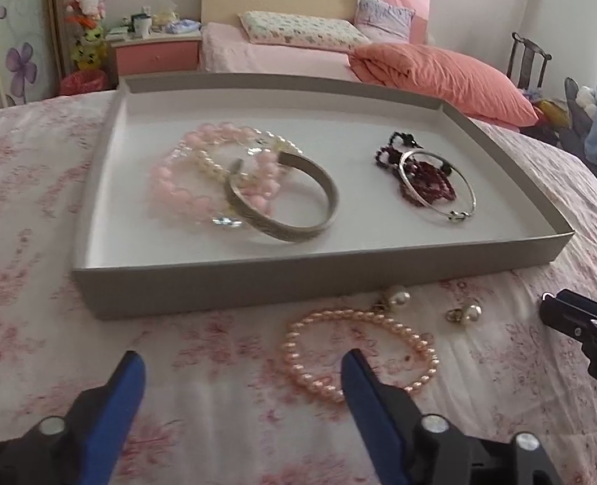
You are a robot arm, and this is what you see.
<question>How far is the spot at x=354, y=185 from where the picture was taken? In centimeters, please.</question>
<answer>Around 23.4cm.</answer>
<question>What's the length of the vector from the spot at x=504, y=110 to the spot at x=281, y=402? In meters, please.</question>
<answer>Estimated: 1.439m.</answer>
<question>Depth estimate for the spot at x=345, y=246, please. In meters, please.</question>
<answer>0.191m.</answer>
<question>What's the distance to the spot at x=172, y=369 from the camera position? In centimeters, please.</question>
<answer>12.5cm.</answer>
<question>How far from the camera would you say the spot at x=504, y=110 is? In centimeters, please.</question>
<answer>Approximately 113.2cm.</answer>
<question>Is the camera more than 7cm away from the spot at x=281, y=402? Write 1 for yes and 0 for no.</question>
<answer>1</answer>
